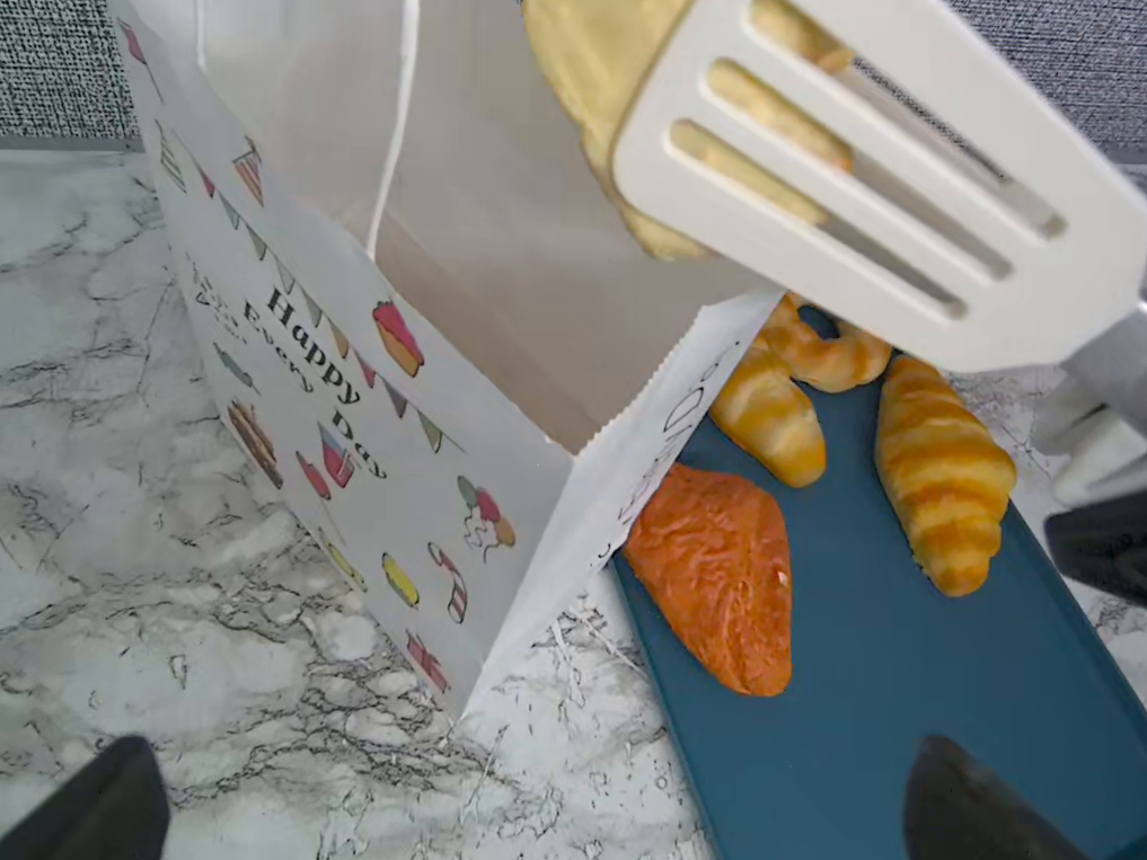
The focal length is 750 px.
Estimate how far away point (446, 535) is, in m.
0.24
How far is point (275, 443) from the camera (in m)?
0.36
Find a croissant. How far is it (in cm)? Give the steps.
Pixel: (941, 459)
Edge pixels: (887, 495), (997, 446)
Apparent span = sqrt((997 - 887)^2 + (495 - 446)^2) = 120 px
Physical span ≈ 6.9 cm
Distance from the camera = focal length * physical span / apparent span = 750 * 6.9 / 120 = 43.1 cm
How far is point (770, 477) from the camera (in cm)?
47.5
